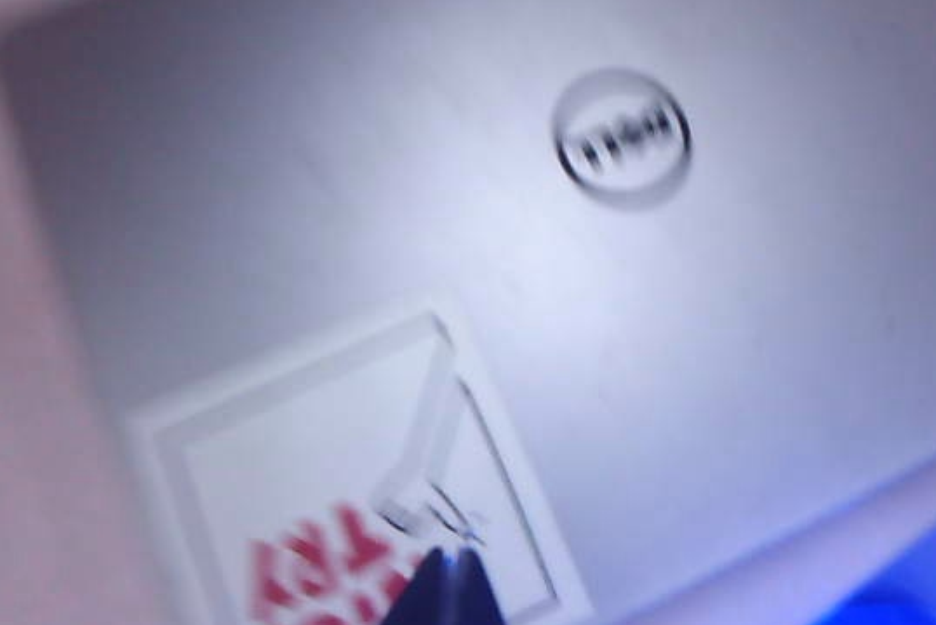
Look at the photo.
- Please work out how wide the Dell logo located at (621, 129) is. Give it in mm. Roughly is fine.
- 39 mm
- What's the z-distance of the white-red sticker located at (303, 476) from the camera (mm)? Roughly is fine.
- 199 mm
